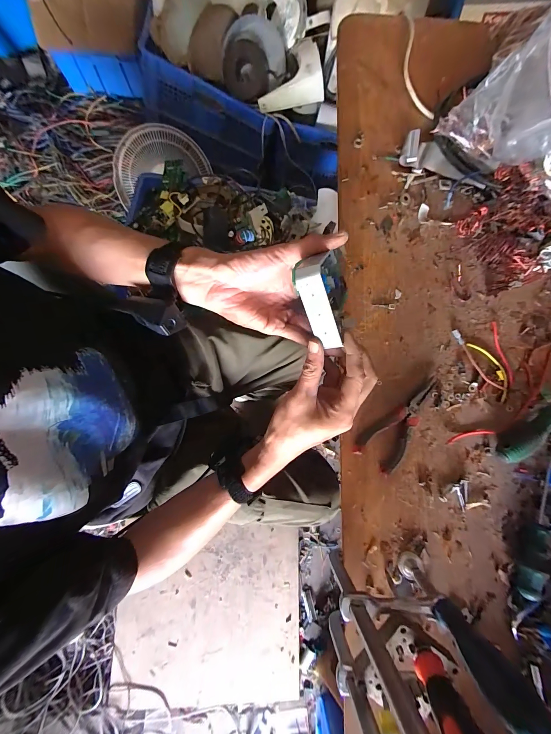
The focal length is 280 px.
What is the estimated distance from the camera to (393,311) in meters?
0.426

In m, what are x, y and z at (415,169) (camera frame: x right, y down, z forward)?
(0.232, -0.326, 0.464)

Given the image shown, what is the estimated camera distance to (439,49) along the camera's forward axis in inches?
20.38

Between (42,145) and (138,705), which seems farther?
(42,145)

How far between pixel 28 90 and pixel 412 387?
2036 millimetres

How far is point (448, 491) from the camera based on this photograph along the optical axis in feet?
1.240

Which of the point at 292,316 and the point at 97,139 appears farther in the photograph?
the point at 97,139

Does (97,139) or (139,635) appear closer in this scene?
(139,635)

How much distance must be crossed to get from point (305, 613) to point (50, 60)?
247.6 centimetres

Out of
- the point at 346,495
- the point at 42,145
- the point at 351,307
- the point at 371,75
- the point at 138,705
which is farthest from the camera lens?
the point at 42,145

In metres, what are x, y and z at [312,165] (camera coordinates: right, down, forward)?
(0.144, -0.776, 1.076)

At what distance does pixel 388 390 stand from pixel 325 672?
101.6 cm

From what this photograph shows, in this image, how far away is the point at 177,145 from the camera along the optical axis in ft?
3.393

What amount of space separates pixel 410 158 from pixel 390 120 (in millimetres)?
104

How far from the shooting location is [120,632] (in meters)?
0.922

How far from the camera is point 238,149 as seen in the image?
3.374 ft

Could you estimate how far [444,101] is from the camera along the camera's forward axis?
48.2 cm

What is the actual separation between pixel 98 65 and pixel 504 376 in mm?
1814

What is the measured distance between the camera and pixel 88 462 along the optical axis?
0.310 m

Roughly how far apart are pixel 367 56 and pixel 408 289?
45.9cm

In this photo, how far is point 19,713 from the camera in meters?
0.854

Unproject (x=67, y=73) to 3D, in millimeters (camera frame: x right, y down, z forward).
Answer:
(-894, -1262, 1206)

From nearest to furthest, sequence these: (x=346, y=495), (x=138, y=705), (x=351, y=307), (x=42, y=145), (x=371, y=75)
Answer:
(x=346, y=495) → (x=351, y=307) → (x=371, y=75) → (x=138, y=705) → (x=42, y=145)
